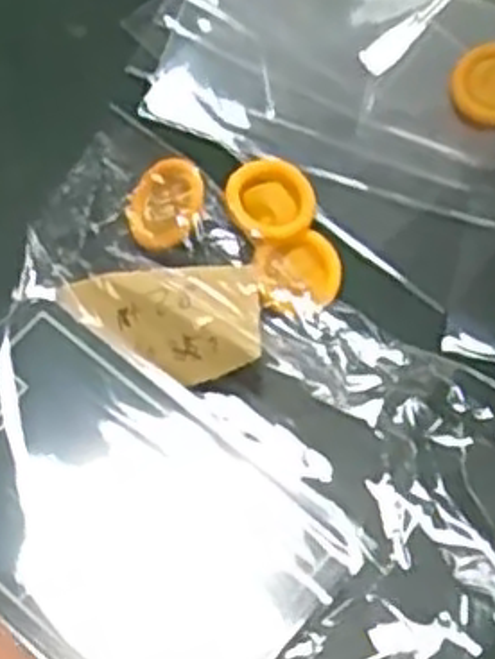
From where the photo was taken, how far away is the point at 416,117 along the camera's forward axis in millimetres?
258

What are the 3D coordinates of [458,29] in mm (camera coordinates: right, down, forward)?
(50, -71, 262)

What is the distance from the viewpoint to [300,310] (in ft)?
0.741

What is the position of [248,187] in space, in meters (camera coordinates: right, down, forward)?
(0.000, -0.032, 0.244)

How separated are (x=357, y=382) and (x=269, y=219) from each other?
46 mm

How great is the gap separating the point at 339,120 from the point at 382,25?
0.029 metres

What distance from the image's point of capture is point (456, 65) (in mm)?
258

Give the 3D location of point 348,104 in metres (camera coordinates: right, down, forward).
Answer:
(0.024, -0.053, 0.261)

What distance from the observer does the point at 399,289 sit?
0.780ft

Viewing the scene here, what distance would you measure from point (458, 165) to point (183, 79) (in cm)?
6.7

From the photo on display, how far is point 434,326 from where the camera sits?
0.236 meters

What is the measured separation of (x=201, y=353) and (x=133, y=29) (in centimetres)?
9.2

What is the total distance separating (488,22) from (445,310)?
75 mm

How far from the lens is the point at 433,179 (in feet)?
0.823

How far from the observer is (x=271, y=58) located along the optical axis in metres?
0.265

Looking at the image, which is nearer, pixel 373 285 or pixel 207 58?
pixel 373 285

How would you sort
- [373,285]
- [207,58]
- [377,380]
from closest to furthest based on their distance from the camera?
[377,380], [373,285], [207,58]

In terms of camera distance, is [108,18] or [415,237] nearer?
[415,237]

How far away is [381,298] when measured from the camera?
0.775 feet

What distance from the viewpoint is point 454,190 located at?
9.82 inches

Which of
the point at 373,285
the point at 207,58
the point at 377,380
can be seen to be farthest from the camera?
the point at 207,58

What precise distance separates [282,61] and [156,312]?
0.250 ft
